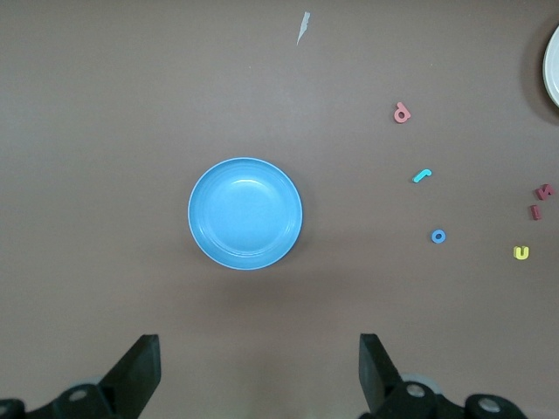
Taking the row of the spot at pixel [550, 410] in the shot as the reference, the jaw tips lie above it.
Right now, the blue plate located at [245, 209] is 450 millimeters from the gripper tips.
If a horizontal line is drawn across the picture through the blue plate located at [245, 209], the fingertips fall below it.
